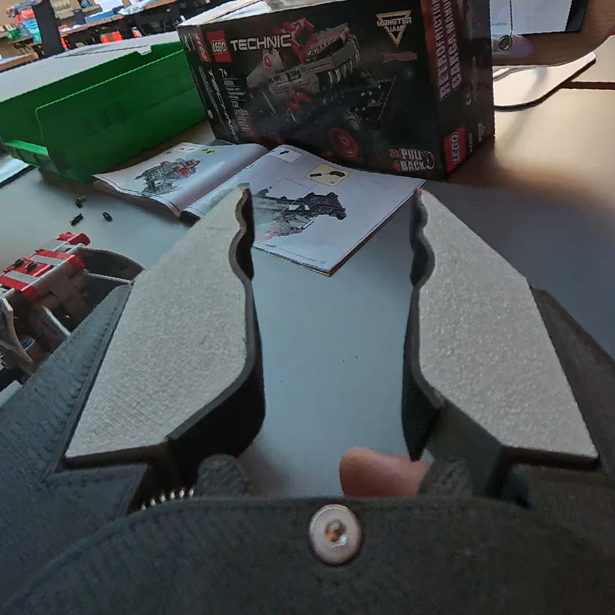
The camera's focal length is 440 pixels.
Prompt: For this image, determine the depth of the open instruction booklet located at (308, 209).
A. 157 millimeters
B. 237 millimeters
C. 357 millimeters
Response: C. 357 millimeters

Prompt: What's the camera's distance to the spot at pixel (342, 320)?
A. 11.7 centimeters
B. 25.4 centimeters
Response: B. 25.4 centimeters

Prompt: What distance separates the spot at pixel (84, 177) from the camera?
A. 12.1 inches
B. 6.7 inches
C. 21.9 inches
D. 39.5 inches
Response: C. 21.9 inches

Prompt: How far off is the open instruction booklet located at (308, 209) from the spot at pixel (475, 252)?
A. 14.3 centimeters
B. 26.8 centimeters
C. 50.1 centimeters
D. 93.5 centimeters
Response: B. 26.8 centimeters

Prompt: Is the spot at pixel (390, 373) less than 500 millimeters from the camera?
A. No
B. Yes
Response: B. Yes

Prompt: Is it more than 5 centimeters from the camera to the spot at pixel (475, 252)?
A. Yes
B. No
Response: A. Yes

